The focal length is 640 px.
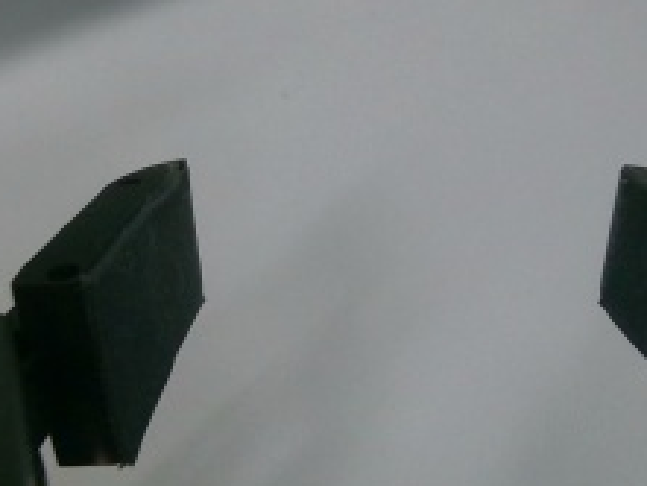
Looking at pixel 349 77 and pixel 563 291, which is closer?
pixel 563 291

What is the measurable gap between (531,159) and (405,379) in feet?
0.313

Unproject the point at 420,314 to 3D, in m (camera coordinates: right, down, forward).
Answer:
(0.027, 0.020, 0.177)

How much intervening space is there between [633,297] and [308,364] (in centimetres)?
8.7

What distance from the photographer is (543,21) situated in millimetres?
257

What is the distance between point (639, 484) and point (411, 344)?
7.0 centimetres

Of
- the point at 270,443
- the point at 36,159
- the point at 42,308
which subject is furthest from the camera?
the point at 36,159

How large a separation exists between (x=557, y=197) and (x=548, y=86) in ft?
0.175

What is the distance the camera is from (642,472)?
166 mm

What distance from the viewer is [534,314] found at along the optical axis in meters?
0.184

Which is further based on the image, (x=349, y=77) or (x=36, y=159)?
(x=349, y=77)

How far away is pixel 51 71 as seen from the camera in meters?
0.194

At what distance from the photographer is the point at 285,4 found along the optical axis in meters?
0.230

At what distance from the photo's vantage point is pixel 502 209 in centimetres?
20.2

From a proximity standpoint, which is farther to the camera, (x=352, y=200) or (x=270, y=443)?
(x=352, y=200)

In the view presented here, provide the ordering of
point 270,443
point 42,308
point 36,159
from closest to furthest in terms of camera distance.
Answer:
point 42,308
point 270,443
point 36,159

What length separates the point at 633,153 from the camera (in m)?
0.229

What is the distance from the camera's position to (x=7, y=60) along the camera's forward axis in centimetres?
19.3

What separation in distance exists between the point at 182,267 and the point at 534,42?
0.202 metres

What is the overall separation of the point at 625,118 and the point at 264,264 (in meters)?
0.156

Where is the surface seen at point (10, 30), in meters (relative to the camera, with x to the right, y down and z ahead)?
(-0.096, -0.065, 0.198)

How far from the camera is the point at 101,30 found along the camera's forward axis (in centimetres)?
20.6

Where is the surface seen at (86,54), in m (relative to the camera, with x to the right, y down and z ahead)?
(-0.073, -0.059, 0.200)
